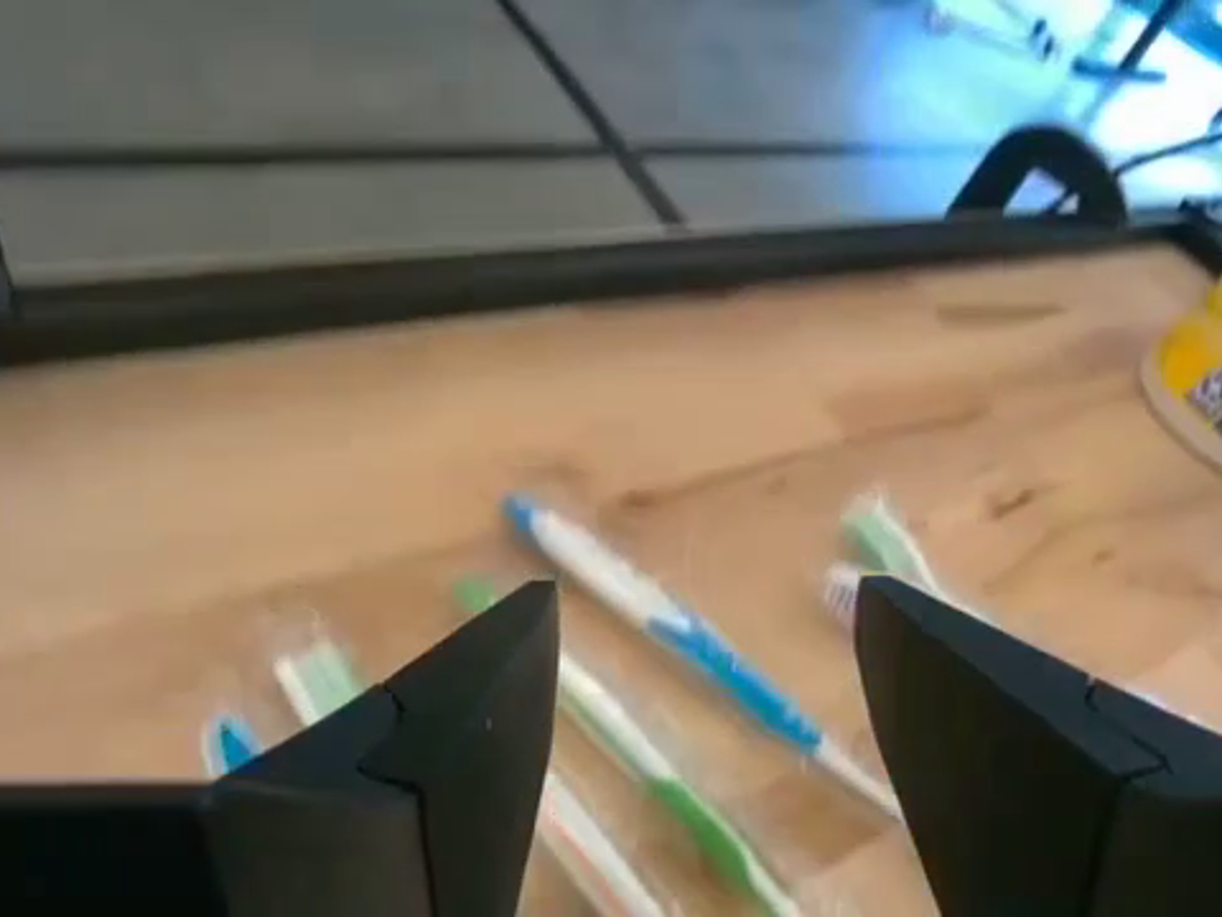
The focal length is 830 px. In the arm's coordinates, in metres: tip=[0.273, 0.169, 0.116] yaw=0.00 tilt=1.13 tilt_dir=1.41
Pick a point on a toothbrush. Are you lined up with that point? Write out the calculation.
Toothbrush: at (566, 543)
Spot straight below the gripper: (517, 894)
Offset right in the picture: about 0.003 m
Offset up in the picture: about 0.100 m
Picture right, in the arm's axes = (cos(yaw), sin(yaw)) = (cos(0.00), sin(0.00)) = (1.000, 0.000)
Picture up, in the arm's axes = (-sin(yaw), cos(yaw)) = (0.000, 1.000)
Move = offset right * picture right + offset up * picture up = 0.003 * (1.000, 0.000) + 0.100 * (0.000, 1.000) = (0.003, 0.100) m
Goal = tip + move = (0.273, 0.169) + (0.003, 0.100) = (0.276, 0.269) m
Length of the move = sqrt(0.003^2 + 0.100^2) = 0.100 m
Lined up (within 0.02 m)? 0.100 >= 0.02, so no
